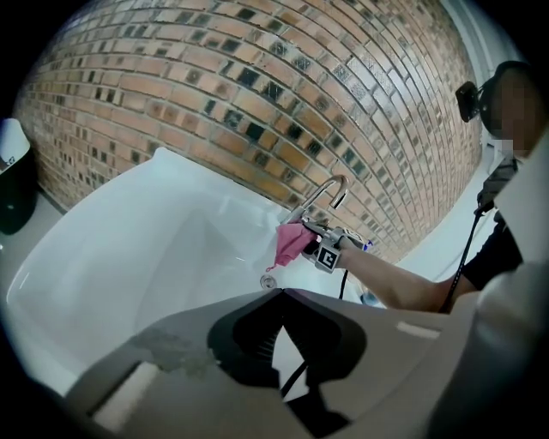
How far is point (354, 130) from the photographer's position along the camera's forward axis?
13.14 inches

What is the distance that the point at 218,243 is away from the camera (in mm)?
354

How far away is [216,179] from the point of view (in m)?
0.388

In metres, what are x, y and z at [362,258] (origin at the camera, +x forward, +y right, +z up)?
(0.254, 0.191, -0.083)

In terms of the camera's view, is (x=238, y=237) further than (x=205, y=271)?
Yes

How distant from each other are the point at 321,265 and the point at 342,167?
0.345m

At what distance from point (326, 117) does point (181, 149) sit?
17.96 inches

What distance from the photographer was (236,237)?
38.8cm

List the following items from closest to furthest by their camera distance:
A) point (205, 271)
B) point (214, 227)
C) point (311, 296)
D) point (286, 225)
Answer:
point (311, 296) < point (205, 271) < point (214, 227) < point (286, 225)

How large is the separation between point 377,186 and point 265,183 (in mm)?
479

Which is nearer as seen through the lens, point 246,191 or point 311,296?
point 311,296

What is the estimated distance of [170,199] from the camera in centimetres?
29.8

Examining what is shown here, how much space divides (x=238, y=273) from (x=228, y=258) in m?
0.056

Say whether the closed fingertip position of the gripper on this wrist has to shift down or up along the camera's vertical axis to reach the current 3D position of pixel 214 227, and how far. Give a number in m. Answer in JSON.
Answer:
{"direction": "up", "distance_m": 0.036}

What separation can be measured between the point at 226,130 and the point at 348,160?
408mm

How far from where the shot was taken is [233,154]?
360mm

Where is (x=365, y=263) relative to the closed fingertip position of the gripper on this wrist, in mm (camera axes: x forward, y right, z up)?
(133, 185, -38)

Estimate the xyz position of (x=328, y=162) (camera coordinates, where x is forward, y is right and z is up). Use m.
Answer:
(0.401, 0.173, 0.201)

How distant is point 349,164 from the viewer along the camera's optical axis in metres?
0.407

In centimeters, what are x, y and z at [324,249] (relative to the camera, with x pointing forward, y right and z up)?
(30.1, 11.6, -6.9)

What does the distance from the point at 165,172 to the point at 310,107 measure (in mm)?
465

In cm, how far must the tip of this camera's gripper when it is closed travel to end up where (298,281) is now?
42.1

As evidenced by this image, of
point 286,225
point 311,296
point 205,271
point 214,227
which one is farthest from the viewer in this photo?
point 286,225

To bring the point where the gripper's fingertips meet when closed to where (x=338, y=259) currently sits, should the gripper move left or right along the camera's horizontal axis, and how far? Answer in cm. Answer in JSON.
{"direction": "right", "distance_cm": 13.6}

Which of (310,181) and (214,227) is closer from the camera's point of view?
(214,227)

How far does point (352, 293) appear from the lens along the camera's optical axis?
0.440m

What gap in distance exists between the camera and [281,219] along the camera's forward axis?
48.0 centimetres
